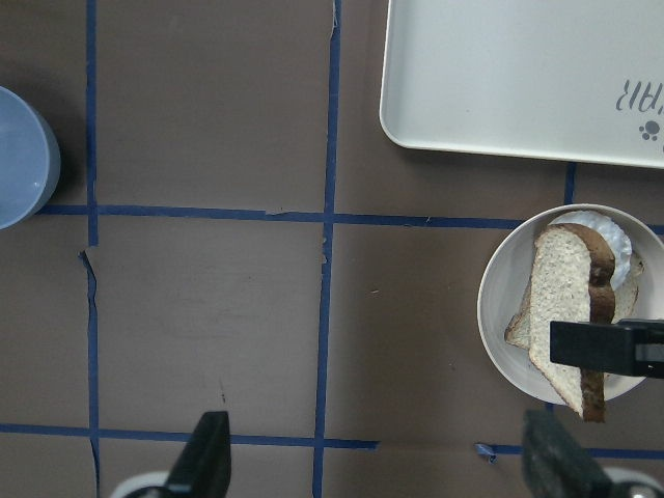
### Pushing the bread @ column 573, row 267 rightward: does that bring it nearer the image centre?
No

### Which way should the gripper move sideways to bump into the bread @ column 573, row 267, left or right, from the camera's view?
Right

